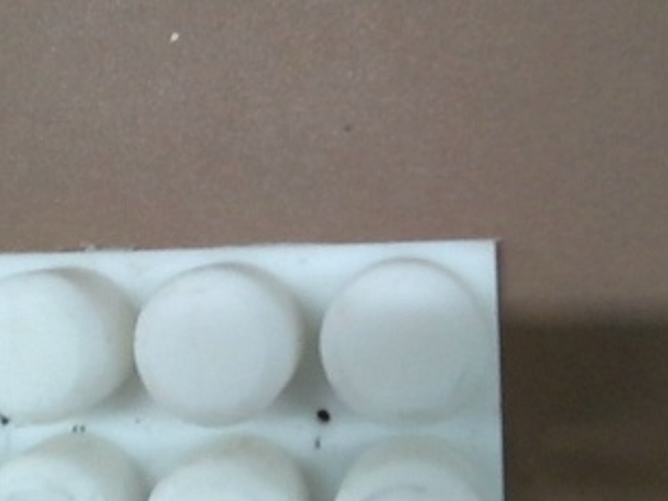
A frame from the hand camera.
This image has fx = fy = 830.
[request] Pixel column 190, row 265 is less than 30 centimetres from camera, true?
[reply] Yep.
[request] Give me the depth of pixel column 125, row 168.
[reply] Roughly 16.1 centimetres.
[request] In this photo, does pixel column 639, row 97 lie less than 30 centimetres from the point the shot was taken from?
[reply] Yep.
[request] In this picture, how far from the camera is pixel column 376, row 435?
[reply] Roughly 15.0 centimetres.
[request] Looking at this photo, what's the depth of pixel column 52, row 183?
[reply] Roughly 16.3 centimetres.
